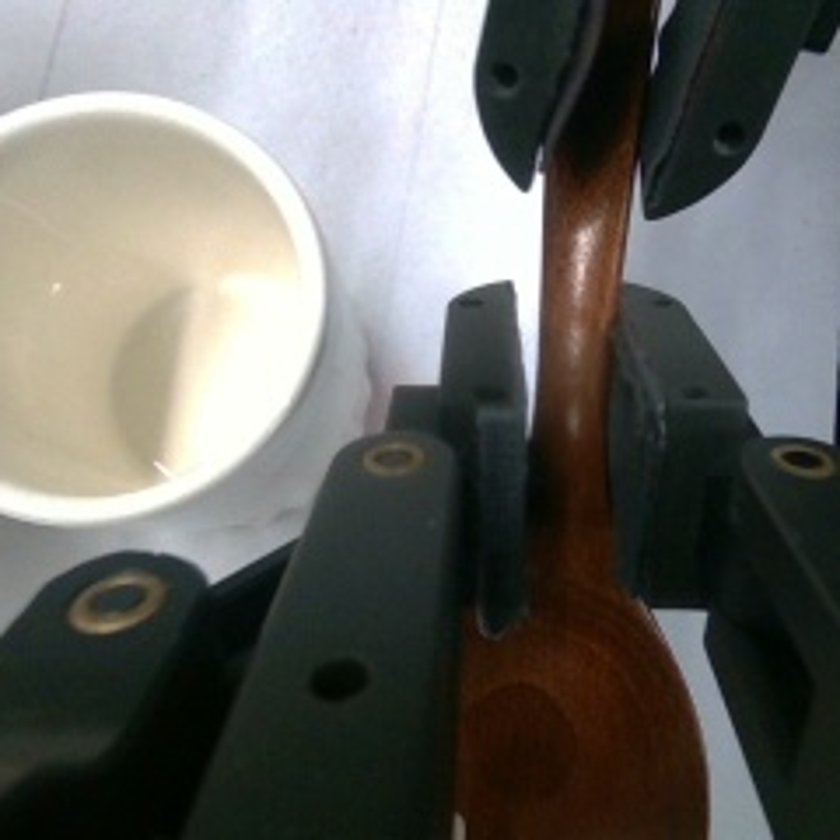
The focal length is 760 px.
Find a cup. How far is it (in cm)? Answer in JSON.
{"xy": [113, 344], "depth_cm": 15.8}
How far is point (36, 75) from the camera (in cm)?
18.4
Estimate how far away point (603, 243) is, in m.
0.10
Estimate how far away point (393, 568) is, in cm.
6.5
